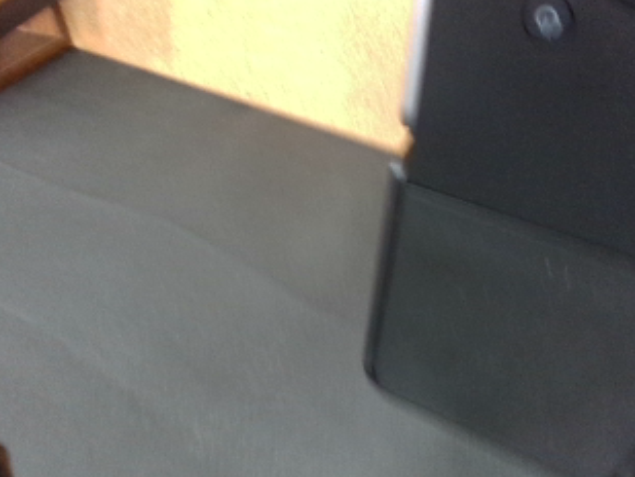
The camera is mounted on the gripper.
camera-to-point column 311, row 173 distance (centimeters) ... 57.0
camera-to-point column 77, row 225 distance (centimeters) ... 50.3
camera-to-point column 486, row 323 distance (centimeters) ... 24.0
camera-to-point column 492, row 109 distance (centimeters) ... 18.2
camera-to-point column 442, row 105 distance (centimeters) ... 18.9
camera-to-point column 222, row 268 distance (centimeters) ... 48.0
